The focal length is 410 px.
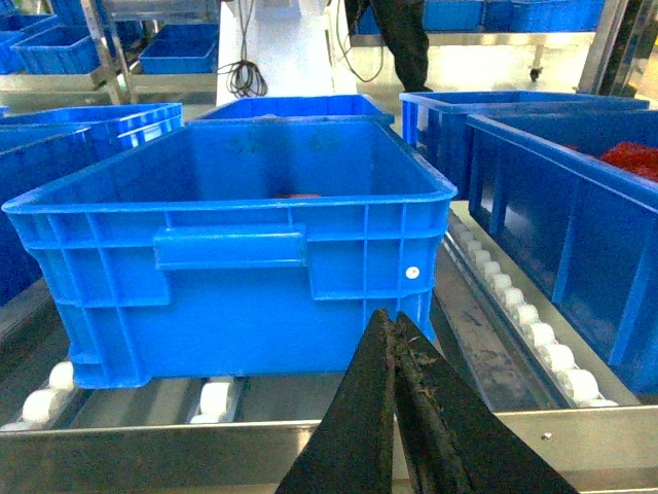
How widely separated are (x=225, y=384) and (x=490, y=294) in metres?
0.34

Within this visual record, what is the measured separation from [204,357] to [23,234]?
156 millimetres

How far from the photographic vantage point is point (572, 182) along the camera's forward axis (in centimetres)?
39.7

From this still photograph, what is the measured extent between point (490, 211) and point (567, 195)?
0.22m

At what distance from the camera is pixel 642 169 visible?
2.062 feet

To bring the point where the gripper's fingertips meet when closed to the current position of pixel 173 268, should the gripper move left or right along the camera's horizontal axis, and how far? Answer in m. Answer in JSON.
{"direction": "left", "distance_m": 0.118}

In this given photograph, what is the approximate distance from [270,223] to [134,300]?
119 millimetres

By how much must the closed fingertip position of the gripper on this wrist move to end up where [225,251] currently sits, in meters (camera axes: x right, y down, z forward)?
(-0.082, -0.027, 0.174)

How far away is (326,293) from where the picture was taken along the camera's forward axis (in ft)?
0.98

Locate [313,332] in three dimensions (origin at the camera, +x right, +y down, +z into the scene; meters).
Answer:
(-0.017, 0.058, 0.315)

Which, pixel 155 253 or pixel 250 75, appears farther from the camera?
pixel 250 75

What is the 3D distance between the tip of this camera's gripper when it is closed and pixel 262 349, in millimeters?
236

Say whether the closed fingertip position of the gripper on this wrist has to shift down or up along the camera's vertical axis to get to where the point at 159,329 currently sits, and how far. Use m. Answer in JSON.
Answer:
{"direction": "down", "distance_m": 0.032}

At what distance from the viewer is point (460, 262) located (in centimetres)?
60.3

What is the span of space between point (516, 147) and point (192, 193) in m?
0.47

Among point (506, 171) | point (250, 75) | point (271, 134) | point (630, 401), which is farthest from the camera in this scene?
point (250, 75)

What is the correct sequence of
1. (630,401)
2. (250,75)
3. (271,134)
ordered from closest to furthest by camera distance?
(630,401), (271,134), (250,75)

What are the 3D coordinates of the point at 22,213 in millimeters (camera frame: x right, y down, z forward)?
(-216, -30, 281)

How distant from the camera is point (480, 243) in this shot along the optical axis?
24.54 inches

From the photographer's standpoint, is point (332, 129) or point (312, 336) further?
point (332, 129)

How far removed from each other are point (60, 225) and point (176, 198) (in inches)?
11.78

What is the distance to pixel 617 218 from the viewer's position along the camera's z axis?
1.100 ft

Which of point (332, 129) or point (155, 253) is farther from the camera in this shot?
point (332, 129)

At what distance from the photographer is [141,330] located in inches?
12.31

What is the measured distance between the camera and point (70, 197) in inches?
13.54

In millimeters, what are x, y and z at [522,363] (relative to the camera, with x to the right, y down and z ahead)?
(186, 106, 406)

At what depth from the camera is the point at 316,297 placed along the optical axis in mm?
295
